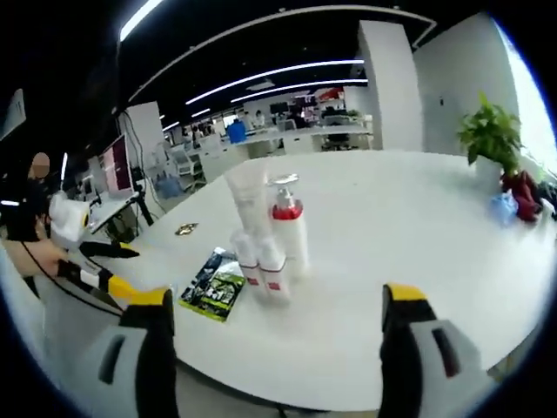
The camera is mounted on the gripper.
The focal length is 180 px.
Q1. Is the spot at pixel (387, 90) in excess of 3700 mm from the lens? Format: JSON
A1. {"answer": false}

Q2. Which one is less deep in the scene, the spot at pixel (374, 233) or the spot at pixel (313, 102)? Format: JSON
A2. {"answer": "spot at pixel (374, 233)"}

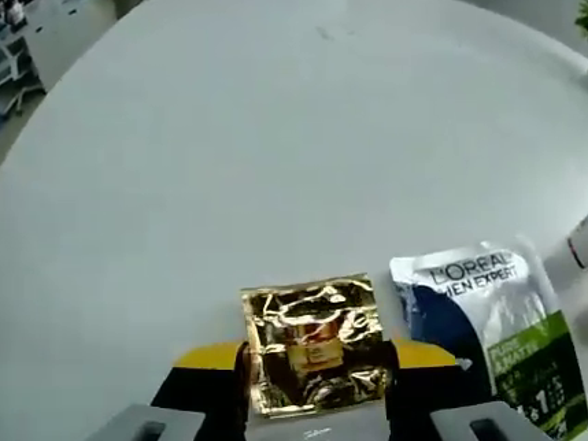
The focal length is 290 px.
Q3. Is the spot at pixel (191, 310) in excess of 200 mm from the lens? Format: JSON
A3. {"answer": false}

Q4. Which one is less deep in the scene, the spot at pixel (108, 139) or the spot at pixel (426, 86)? Format: JSON
A4. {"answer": "spot at pixel (108, 139)"}

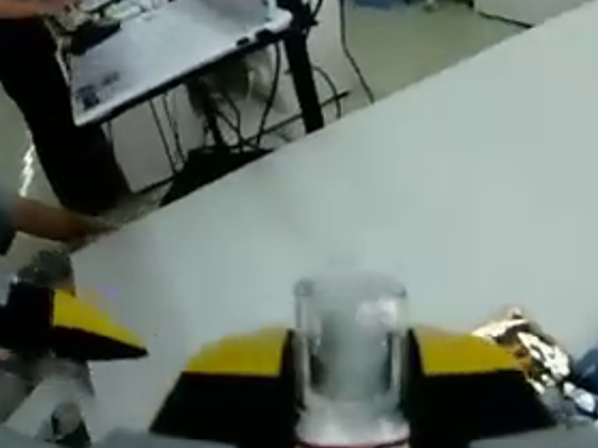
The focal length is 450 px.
Q5. Is the spot at pixel (103, 82) in excess of 190 mm from the lens? Format: JSON
A5. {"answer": true}

Q6. Which one is less deep in the scene, the spot at pixel (530, 326) or the spot at pixel (436, 258)? Format: JSON
A6. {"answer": "spot at pixel (530, 326)"}

